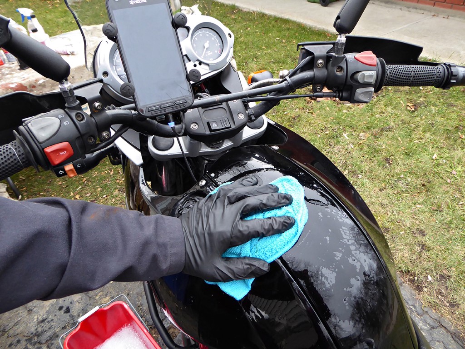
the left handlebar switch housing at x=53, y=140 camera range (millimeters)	541
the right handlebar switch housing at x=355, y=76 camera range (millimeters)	671
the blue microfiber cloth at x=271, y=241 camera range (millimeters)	589
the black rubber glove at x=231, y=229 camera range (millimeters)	581
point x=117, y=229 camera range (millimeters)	594
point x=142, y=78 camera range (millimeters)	575
